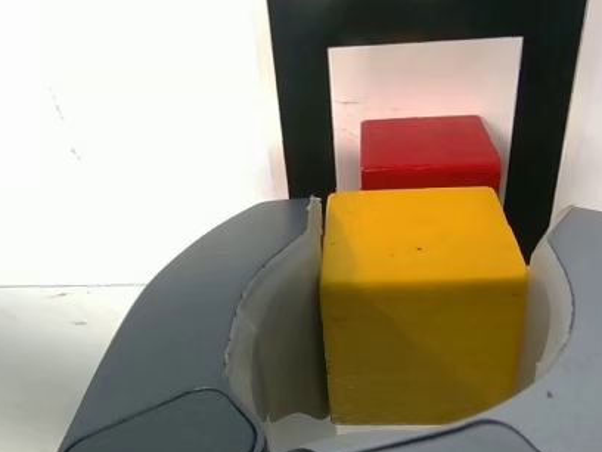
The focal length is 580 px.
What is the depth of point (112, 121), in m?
0.204
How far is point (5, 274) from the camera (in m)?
0.245
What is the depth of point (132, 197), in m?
0.220
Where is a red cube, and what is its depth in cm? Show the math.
Position in the image: (446, 151)
Edge pixels: (360, 152), (496, 152)
Apparent size = 496 - 360 = 136 px
True size: about 4.0 cm
Depth = focal length * true size / apparent size = 580 * 4.0 / 136 = 17.1 cm
